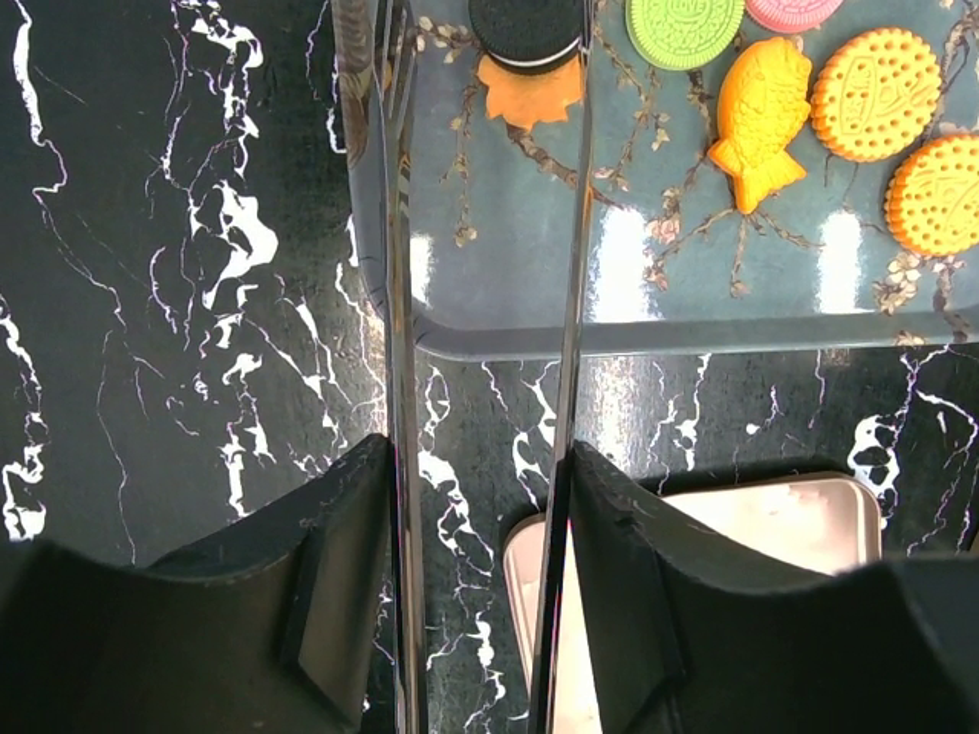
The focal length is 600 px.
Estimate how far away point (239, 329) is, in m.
0.281
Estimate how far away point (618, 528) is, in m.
0.092
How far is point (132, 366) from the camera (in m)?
0.288
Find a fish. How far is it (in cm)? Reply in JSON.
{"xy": [762, 107], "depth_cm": 22.8}
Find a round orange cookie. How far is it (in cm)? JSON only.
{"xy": [875, 98], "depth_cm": 23.1}
